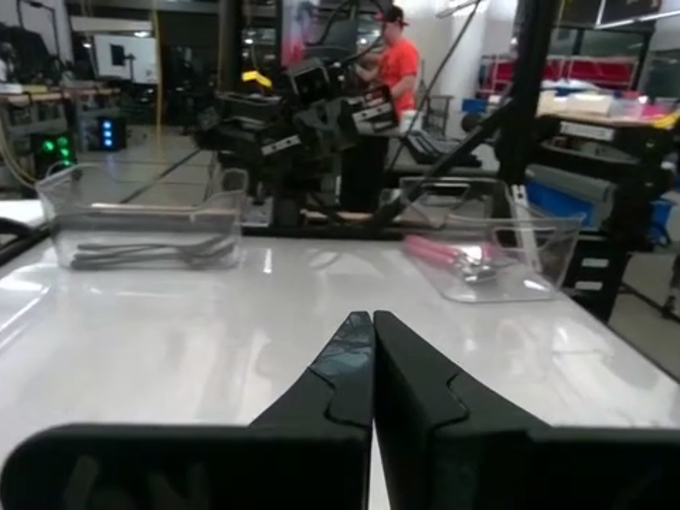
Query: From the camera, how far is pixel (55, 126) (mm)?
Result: Around 3972 millimetres
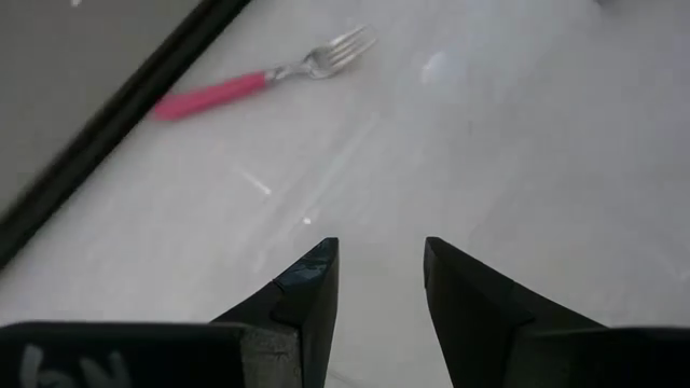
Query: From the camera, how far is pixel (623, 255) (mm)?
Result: Around 307 millimetres
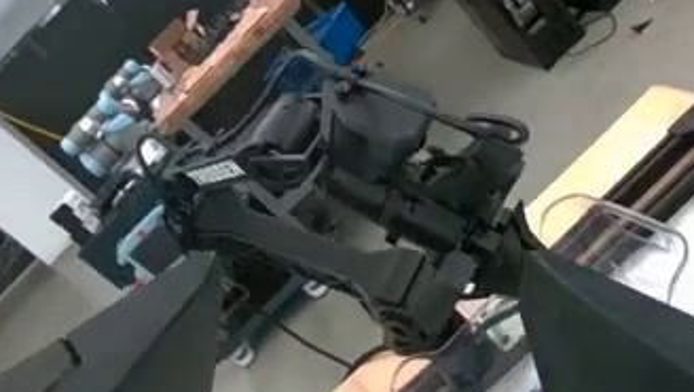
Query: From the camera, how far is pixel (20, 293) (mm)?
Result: Around 5116 millimetres
